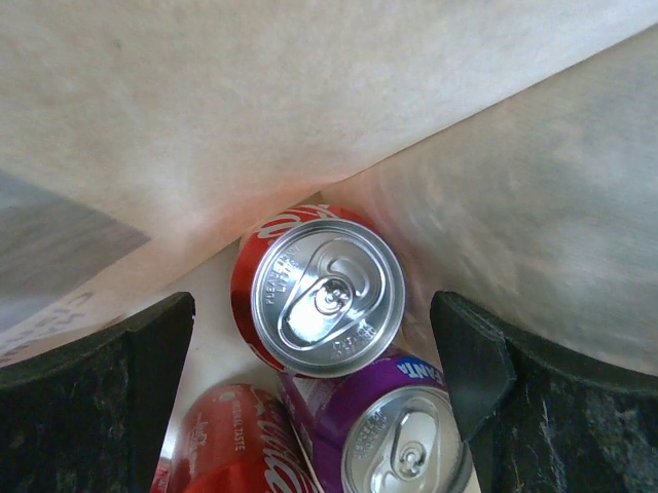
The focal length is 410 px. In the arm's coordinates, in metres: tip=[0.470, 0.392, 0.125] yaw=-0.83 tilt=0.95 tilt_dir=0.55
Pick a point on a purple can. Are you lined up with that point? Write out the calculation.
Purple can: pixel (375, 426)
Spot straight below the gripper: (312, 298)
Gap right in the picture ≈ 0.019 m
Gap up in the picture ≈ -0.043 m
Picture right, in the arm's axes = (cos(yaw), sin(yaw)) = (cos(-0.83), sin(-0.83)) = (0.675, -0.738)
Picture up, in the arm's axes = (-sin(yaw), cos(yaw)) = (0.738, 0.675)
Move = gap right × picture right + gap up × picture up = 0.019 × (0.675, -0.738) + (-0.043) × (0.738, 0.675) = (-0.019, -0.043) m
Target = tip + move = (0.470, 0.392) + (-0.019, -0.043) = (0.451, 0.349) m
Distance to move = √((-0.019)² + (-0.043)²) = 0.047 m
Lined up (within 0.02 m)? 0.047 ≥ 0.02, so no
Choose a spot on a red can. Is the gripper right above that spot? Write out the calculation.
Red can: pixel (236, 444)
Spot straight below the gripper: (312, 298)
Gap right in the picture ≈ -0.026 m
Gap up in the picture ≈ -0.061 m
Picture right, in the arm's axes = (cos(yaw), sin(yaw)) = (cos(-0.83), sin(-0.83)) = (0.675, -0.738)
Picture up, in the arm's axes = (-sin(yaw), cos(yaw)) = (0.738, 0.675)
Move = gap right × picture right + gap up × picture up = -0.026 × (0.675, -0.738) + (-0.061) × (0.738, 0.675) = (-0.063, -0.022) m
Target = tip + move = (0.470, 0.392) + (-0.063, -0.022) = (0.407, 0.370) m
Distance to move = √((-0.063)² + (-0.022)²) = 0.067 m
Lined up (within 0.02 m)? 0.067 ≥ 0.02, so no
